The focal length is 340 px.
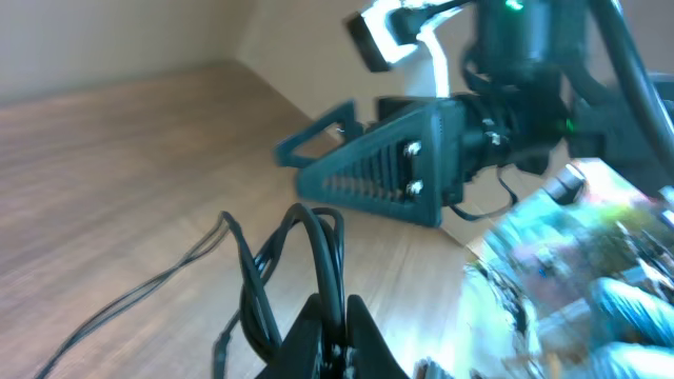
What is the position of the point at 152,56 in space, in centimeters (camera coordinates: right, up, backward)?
(-36.5, 26.4, -66.7)

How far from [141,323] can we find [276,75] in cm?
68.4

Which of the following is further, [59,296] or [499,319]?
[499,319]

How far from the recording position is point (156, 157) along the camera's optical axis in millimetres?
565

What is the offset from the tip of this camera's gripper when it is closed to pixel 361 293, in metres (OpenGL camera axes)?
(0.043, -0.147, -0.506)

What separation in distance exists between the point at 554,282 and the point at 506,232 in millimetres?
452

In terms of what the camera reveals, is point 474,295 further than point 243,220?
Yes

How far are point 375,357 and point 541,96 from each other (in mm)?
217

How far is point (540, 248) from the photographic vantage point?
2.324 metres

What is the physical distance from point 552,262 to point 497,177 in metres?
1.948

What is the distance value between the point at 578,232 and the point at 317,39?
2198 millimetres

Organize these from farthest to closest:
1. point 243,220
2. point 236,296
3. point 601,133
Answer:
point 243,220, point 236,296, point 601,133

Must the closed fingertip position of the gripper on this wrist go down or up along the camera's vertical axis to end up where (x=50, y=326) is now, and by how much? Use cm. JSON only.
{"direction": "down", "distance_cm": 10.8}

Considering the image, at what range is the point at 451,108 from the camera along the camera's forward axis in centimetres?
18.3

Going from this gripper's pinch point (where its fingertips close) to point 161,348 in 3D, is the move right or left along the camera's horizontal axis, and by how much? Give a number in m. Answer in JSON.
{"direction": "left", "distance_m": 0.201}

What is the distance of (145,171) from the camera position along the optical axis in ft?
1.755

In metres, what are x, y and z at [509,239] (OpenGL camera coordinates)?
(1.229, -0.352, -2.432)

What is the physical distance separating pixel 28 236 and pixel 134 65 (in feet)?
1.273

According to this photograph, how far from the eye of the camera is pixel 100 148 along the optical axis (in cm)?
52.0

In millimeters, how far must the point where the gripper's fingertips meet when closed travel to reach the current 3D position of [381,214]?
96

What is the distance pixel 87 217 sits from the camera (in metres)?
0.442

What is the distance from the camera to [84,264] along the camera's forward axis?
15.93 inches

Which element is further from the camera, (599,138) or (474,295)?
(474,295)

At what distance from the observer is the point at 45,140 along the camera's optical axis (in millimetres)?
482

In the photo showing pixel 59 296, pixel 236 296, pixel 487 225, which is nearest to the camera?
pixel 59 296

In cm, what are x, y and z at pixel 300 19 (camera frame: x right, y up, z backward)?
(-8.8, 40.6, -80.6)

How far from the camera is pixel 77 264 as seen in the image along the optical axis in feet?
1.313
